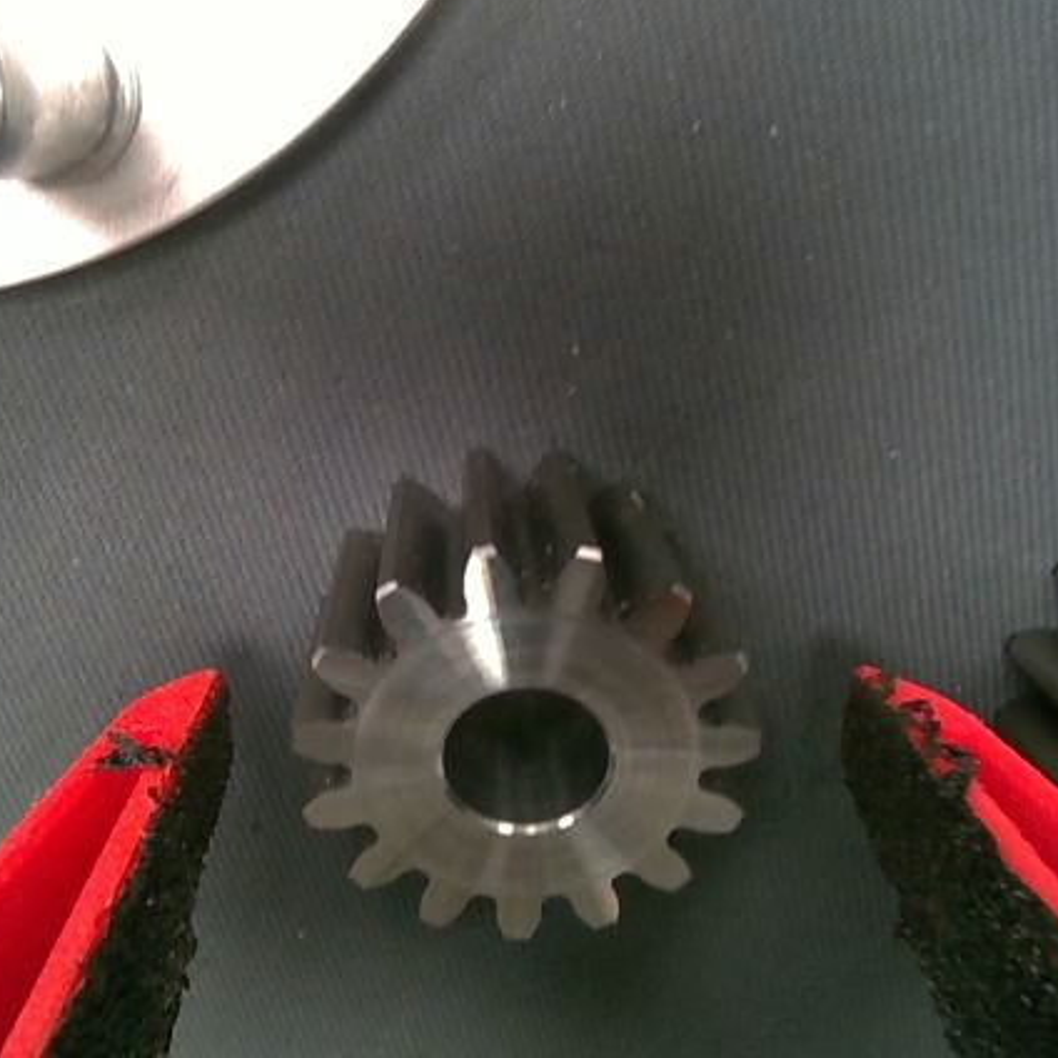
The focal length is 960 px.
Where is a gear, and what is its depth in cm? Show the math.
Location: (505, 739)
Endpoints: (314, 642), (751, 756)
Span in the image = √((751 - 314)² + (756 - 642)²) = 452 px
Actual span ≈ 4.1 cm
Distance = focal length · actual span / span in the image = 960 · 4.1 / 452 = 8.7 cm
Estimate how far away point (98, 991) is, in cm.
6.1
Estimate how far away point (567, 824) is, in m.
0.09
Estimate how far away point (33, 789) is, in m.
0.12
